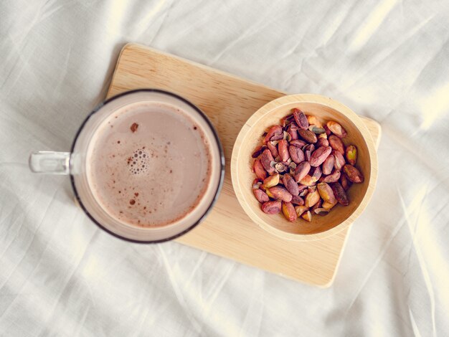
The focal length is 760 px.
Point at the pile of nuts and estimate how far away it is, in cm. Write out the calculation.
Pixel: (304, 167)
Opposite edges: (262, 209), (343, 128)
Size in pixels = √((343 - 262)² + (209 - 128)²) = 115 px
True size ≈ 7.2 cm
Depth = focal length × true size / size in pixels = 760 × 7.2 / 115 = 47.6 cm
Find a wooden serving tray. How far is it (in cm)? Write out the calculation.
Pixel: (228, 123)
Opposite edges: (133, 44), (316, 285)
Size in pixels = √((316 - 133)² + (285 - 44)²) = 303 px
True size ≈ 19.3 cm
Depth = focal length × true size / size in pixels = 760 × 19.3 / 303 = 48.4 cm
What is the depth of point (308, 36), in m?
0.514
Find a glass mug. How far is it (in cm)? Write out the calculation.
Pixel: (87, 158)
Opposite edges: (29, 158), (223, 172)
Size in pixels = √((223 - 29)² + (172 - 158)²) = 195 px
True size ≈ 11.9 cm
Depth = focal length × true size / size in pixels = 760 × 11.9 / 195 = 46.4 cm
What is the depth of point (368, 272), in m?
0.520
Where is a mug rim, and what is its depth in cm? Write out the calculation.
Pixel: (206, 122)
Opposite edges: (70, 160), (224, 167)
Size in pixels = √((224 - 70)² + (167 - 160)²) = 154 px
True size ≈ 9.3 cm
Depth = focal length × true size / size in pixels = 760 × 9.3 / 154 = 45.9 cm
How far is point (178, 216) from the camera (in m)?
0.472
